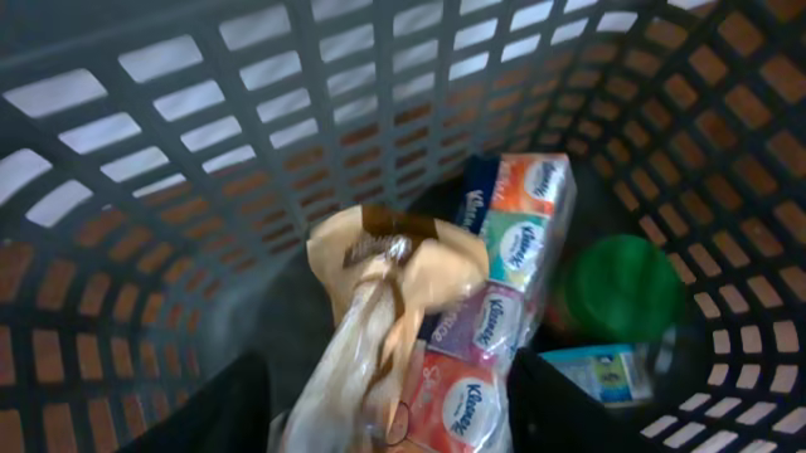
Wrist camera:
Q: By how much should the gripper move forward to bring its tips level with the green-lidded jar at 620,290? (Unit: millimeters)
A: around 137mm
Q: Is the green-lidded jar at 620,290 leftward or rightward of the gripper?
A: right
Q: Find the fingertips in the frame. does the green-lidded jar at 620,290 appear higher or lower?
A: higher
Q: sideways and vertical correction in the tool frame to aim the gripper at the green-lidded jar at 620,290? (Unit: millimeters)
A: 133mm to the right, 72mm down
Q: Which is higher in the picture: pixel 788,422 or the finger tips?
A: the finger tips
